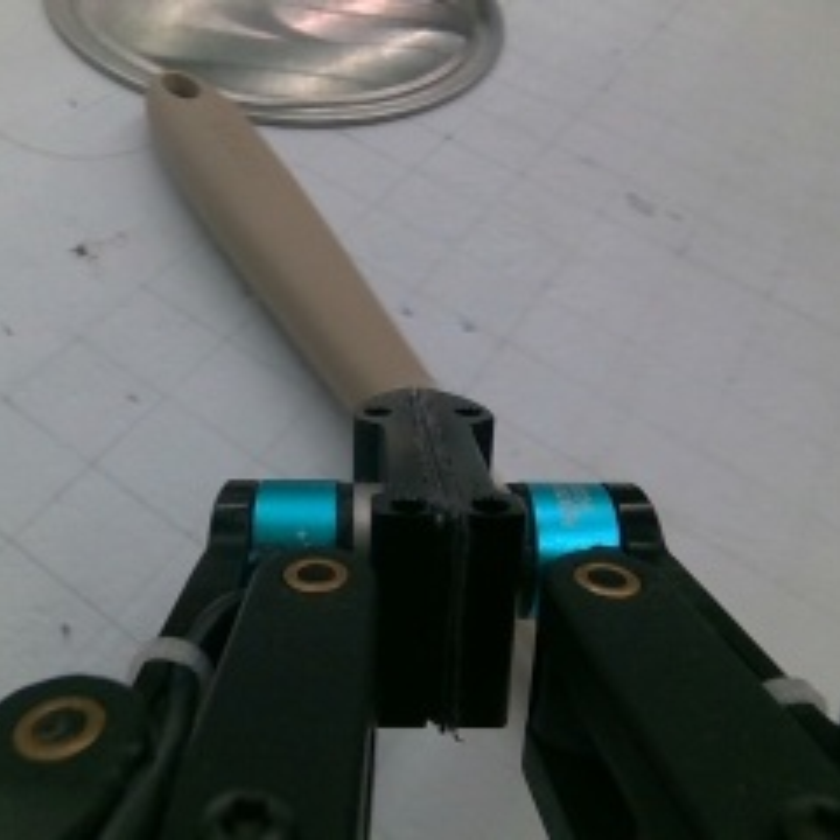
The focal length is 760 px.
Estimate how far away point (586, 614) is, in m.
0.06
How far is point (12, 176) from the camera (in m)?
0.18
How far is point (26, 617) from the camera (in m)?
0.12
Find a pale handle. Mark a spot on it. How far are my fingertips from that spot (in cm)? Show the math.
Where the fingertips would meet: at (408, 470), depth ≈ 11.4 cm
Pale handle: at (236, 183), depth ≈ 17.1 cm
Forward = object depth - fingertip depth = 17.1 - 11.4 = 5.7 cm
Right of the fingertips ≈ -3.4 cm
Down from the fingertips ≈ -6.1 cm
Distance = sqrt(forward^2 + right^2 + down^2) = sqrt(5.7^2 + (-3.4)^2 + (-6.1)^2) = 9.0 cm
